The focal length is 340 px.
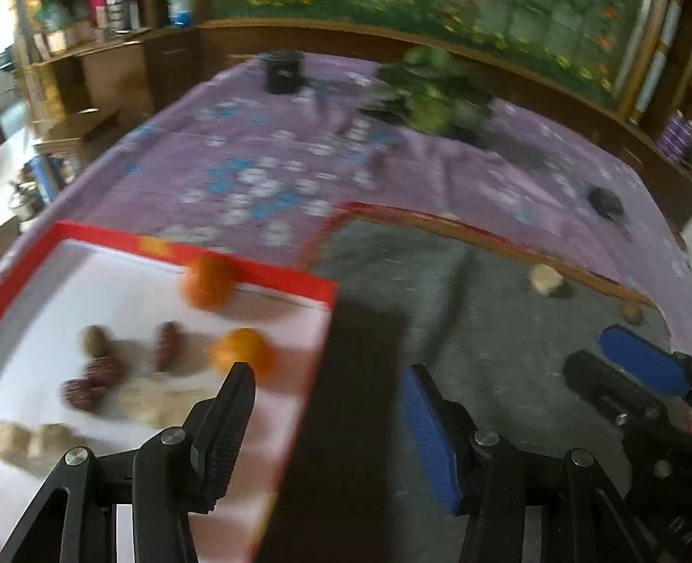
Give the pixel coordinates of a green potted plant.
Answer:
(435, 95)

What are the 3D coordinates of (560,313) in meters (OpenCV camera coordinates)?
(0.184, 0.026, 0.250)

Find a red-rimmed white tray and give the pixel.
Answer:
[15, 284]

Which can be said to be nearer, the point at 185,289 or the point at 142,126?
the point at 185,289

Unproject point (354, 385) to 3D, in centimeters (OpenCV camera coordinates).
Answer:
(0.6, 6.1, 19.3)

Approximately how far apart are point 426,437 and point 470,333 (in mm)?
154

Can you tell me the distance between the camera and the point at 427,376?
109 mm

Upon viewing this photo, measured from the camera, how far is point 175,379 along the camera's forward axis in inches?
6.85

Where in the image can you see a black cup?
(282,72)

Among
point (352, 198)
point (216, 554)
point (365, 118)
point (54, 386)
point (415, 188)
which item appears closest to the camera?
point (216, 554)

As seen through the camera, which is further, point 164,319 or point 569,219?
point 569,219

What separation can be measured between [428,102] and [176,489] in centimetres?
44.0

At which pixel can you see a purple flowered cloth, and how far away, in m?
(275,167), 0.331 m

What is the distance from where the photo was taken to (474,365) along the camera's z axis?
213 mm

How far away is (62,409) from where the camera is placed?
145mm

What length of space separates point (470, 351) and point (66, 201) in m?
0.40

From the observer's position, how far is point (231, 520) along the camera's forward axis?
12.9 cm

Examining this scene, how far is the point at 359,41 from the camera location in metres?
1.04

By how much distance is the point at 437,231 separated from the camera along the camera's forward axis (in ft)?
0.91

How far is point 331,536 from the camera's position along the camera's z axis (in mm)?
137

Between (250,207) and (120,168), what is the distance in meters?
0.18

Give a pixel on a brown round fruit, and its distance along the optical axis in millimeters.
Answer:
(93,342), 161 millimeters
